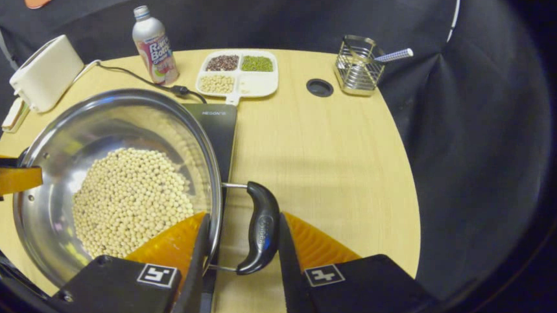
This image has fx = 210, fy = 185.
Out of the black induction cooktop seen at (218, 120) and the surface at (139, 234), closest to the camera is the surface at (139, 234).
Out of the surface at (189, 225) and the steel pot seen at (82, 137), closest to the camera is the surface at (189, 225).
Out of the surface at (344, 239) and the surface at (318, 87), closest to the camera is the surface at (344, 239).
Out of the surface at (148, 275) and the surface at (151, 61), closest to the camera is the surface at (148, 275).
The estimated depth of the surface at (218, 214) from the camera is 0.137 m.
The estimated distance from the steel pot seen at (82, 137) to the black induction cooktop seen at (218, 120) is 0.196 m.
